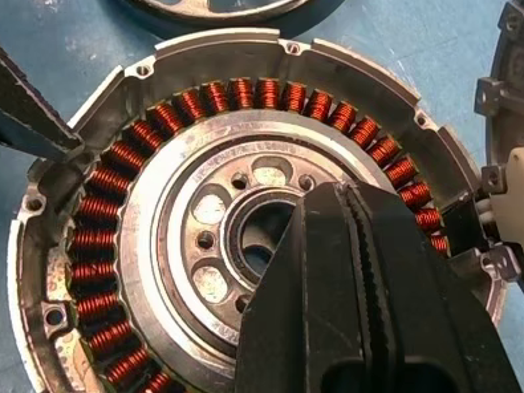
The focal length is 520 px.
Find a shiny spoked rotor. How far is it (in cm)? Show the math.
Pixel: (145, 239)
Edges: (16, 336), (438, 127)
Span in pixels = √((438 − 16)² + (336 − 127)²) = 471 px
Actual span ≈ 9.5 cm
Depth = focal length × actual span ÷ span in pixels = 520 × 9.5 ÷ 471 = 10.5 cm
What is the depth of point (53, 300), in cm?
9.6
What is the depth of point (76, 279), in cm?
9.7
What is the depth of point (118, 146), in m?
0.109
